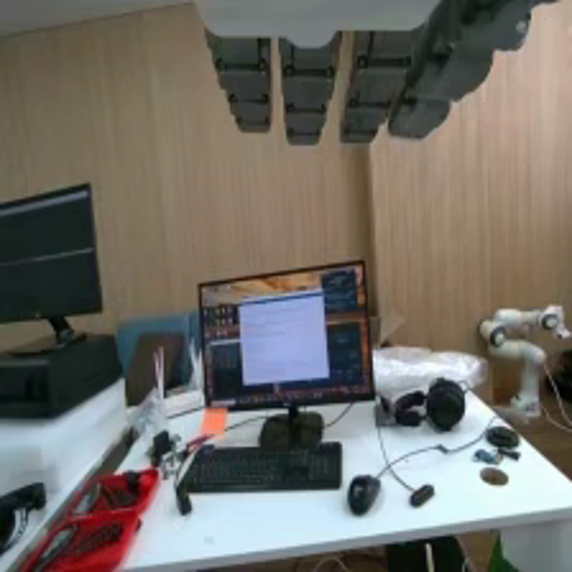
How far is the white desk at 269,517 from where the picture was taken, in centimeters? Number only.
80.9

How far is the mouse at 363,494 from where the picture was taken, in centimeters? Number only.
78.7

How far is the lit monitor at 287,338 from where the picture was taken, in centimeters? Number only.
108.4

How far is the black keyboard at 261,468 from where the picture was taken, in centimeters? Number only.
95.0

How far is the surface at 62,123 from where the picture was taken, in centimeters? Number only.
267.9

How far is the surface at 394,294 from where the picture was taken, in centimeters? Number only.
248.5

